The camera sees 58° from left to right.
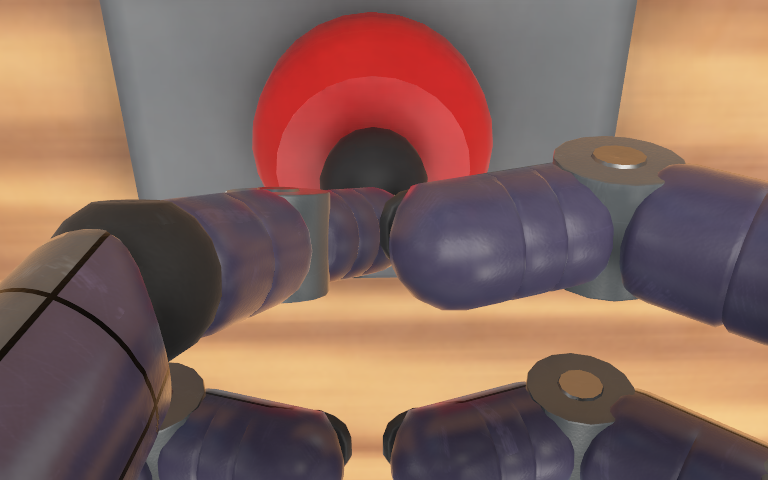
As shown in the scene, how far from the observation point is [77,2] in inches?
9.61

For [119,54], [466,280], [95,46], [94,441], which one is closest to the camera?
[94,441]

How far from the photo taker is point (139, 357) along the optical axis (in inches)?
2.77

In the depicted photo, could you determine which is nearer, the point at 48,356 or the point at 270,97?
the point at 48,356

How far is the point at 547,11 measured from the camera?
0.658ft

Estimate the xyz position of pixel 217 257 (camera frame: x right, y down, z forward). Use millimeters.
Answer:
(-22, 2, 93)

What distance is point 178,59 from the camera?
0.205m

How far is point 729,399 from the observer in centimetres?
34.1

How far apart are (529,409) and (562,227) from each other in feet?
0.132

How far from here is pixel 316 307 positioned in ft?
1.015

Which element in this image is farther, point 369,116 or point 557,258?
point 369,116

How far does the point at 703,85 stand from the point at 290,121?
0.171m

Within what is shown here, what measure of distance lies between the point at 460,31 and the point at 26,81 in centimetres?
16.4

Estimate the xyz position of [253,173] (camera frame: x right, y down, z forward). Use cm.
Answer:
(-4.2, -2.1, 22.3)

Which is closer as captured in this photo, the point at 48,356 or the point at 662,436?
the point at 48,356

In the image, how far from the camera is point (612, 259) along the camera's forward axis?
10.1 centimetres

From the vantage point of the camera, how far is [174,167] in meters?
0.221

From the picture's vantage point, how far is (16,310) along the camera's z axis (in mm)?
67

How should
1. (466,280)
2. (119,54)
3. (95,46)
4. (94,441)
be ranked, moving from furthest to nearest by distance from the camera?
(95,46)
(119,54)
(466,280)
(94,441)

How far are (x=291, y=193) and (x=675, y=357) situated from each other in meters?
0.264

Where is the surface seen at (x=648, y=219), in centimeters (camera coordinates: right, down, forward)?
(3.6, -0.3, 9.5)

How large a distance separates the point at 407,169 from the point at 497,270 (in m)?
0.080

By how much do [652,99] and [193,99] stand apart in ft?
0.560
